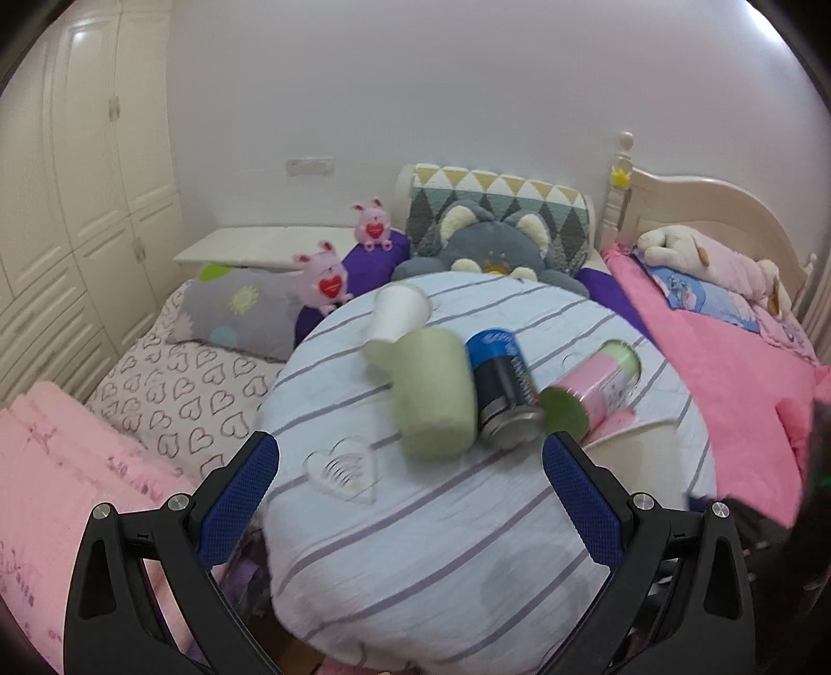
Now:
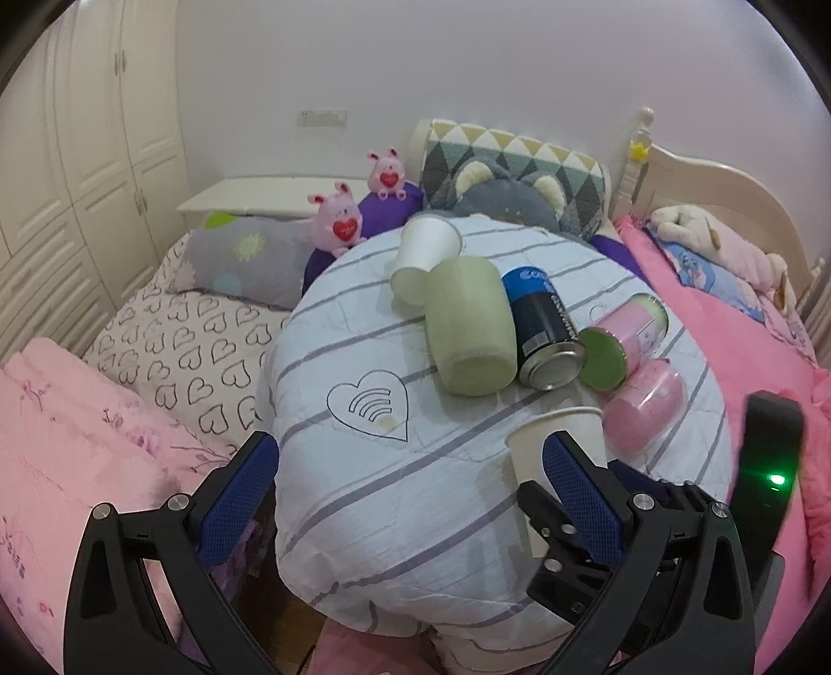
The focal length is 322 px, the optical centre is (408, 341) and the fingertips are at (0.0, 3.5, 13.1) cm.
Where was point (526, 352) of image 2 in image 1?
[486, 417]
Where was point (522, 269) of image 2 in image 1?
[486, 333]
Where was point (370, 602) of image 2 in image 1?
[358, 640]
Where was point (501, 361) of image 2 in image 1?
[457, 430]
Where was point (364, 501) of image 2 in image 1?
[337, 553]
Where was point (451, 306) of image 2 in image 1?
[412, 379]
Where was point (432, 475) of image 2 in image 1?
[398, 531]
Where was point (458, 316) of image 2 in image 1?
[418, 389]
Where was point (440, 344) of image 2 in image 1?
[403, 414]
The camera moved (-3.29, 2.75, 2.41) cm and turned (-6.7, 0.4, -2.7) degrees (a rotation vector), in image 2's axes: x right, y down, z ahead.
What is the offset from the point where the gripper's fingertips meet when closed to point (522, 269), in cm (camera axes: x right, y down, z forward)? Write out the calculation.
Match in image 1: (486, 333)
Lens distortion: too large to triangulate
Depth ≈ 29.4 cm
Right of the camera ≈ 11.2 cm
Down from the camera ≈ -7.0 cm
Offset = (right, down, depth) - fingertips = (11.2, -7.0, 29.4) - (0.0, 3.5, 13.1) = (11.2, -10.5, 16.3) cm
Between the fingers? no
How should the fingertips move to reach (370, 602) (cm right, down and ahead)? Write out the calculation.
Match in image 1: (358, 640)
Lens distortion: too large to triangulate
Depth ≈ 17.4 cm
Right of the camera ≈ -2.7 cm
Down from the camera ≈ 18.8 cm
Offset = (right, down, depth) - fingertips = (-2.7, 18.8, 17.4) - (0.0, 3.5, 13.1) = (-2.7, 15.3, 4.3) cm
Between the fingers? no
